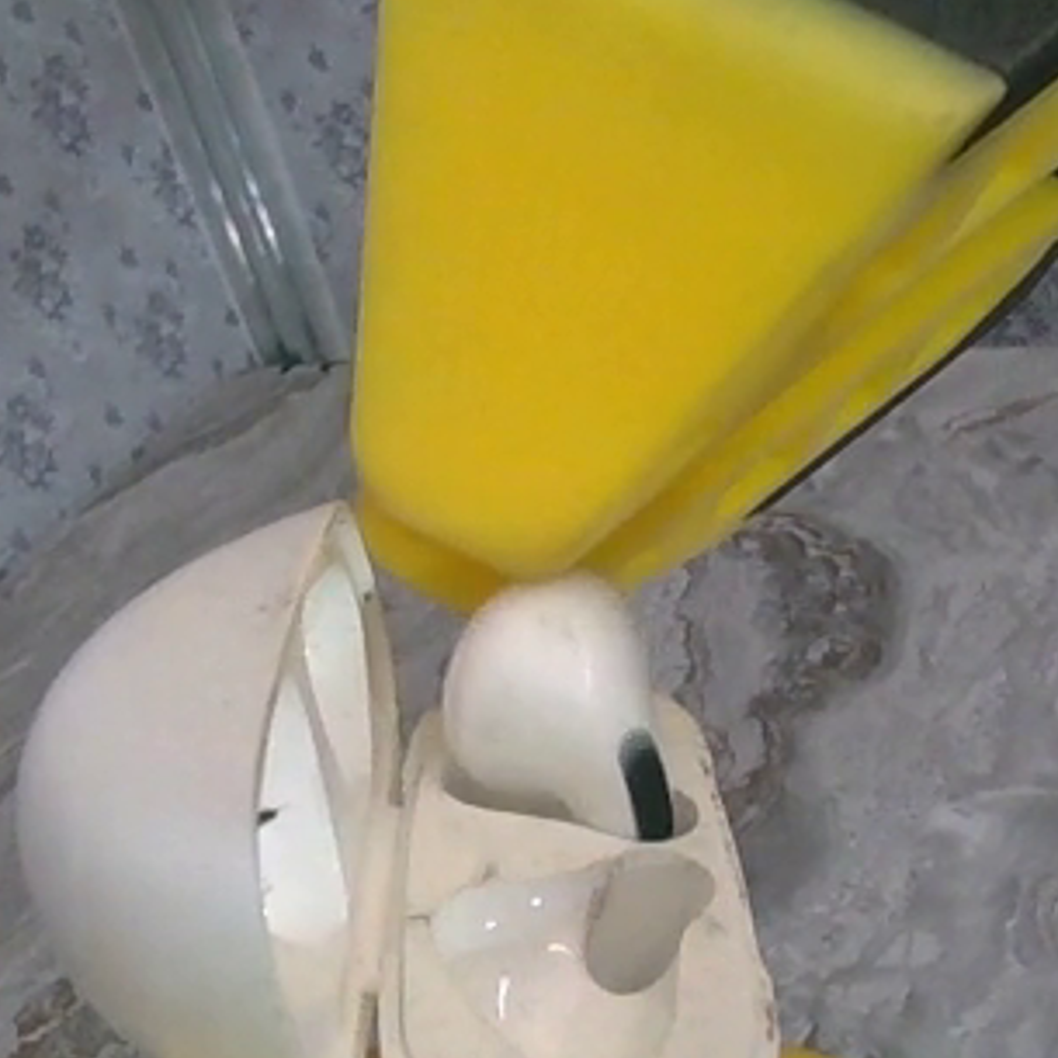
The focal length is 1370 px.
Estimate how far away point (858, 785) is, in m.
0.40
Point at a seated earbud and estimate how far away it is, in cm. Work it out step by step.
Pixel: (549, 685)
Edge pixels: (527, 587), (566, 813)
Apparent size = sqrt((566 - 527)^2 + (813 - 587)^2) = 229 px
Real size ≈ 1.4 cm
Depth = focal length * real size / apparent size = 1370 * 1.4 / 229 = 8.4 cm
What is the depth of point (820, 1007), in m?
0.34
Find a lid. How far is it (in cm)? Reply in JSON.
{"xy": [209, 761], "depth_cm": 6.3}
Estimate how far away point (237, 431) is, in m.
0.71
